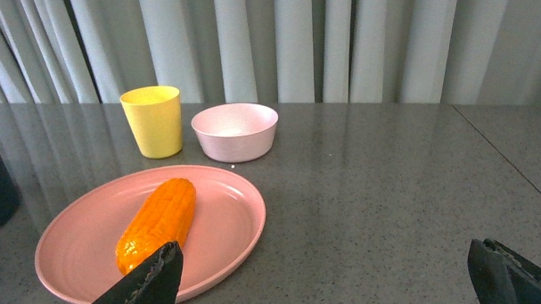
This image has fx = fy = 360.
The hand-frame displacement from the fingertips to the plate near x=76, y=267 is 19 cm left, 16 cm down and 15 cm forward.
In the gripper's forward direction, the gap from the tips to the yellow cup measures 35 cm.
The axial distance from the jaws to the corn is 16 cm.
